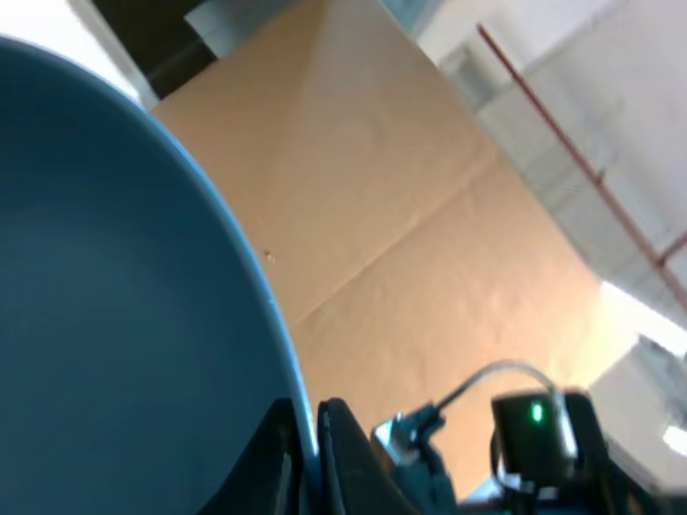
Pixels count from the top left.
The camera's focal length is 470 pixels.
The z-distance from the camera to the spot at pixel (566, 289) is 31.6 inches.
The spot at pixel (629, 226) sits 114.3 inches from the camera.
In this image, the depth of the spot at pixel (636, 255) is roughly 115.2 inches.
